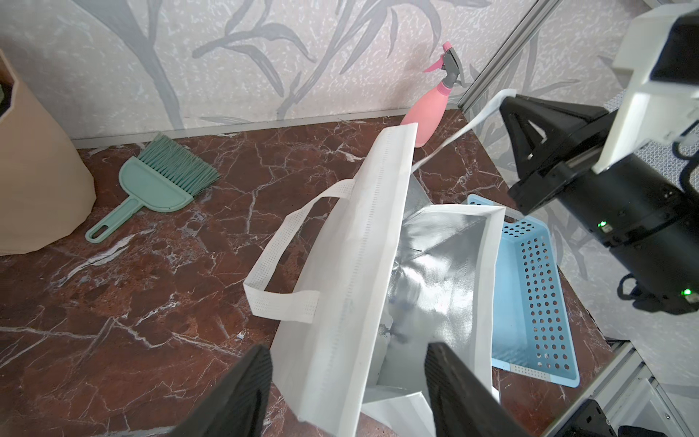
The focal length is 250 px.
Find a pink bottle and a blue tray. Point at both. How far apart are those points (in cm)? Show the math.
Pink bottle: at (426, 113), depth ≈ 57.2 cm
Blue tray: at (532, 343), depth ≈ 49.4 cm
Difference across the image ≈ 50.5 cm
Depth difference = 57.2 − 49.4 = 7.8 cm
Distance = √(difference across the image² + depth difference²) = √(50.5² + 7.8²) = 51.1 cm
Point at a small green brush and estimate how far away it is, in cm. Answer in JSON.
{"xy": [166, 176], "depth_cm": 42.1}
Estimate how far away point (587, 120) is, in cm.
20.2
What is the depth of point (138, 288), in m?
0.355
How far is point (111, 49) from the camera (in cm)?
34.9
